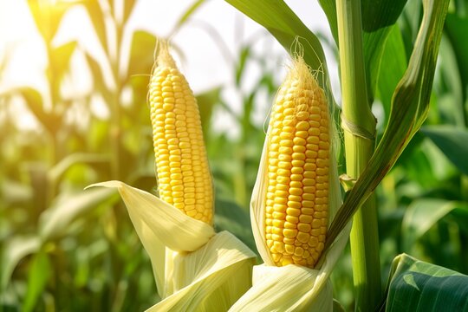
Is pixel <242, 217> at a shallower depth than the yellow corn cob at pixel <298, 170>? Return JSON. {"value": false}
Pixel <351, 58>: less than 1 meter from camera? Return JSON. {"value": true}
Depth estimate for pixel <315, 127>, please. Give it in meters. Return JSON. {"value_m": 0.654}
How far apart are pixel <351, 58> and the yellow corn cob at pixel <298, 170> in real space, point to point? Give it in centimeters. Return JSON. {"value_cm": 10.4}
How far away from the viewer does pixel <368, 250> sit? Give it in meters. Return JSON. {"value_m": 0.680}
